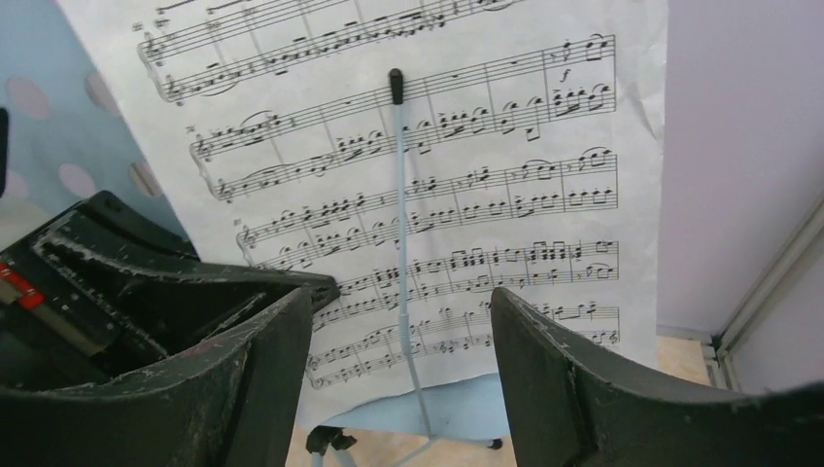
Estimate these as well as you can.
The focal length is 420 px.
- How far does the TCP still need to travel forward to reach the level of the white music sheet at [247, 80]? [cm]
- Approximately 7.5 cm
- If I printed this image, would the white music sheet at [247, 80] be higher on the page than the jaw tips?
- Yes
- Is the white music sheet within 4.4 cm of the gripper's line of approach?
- No
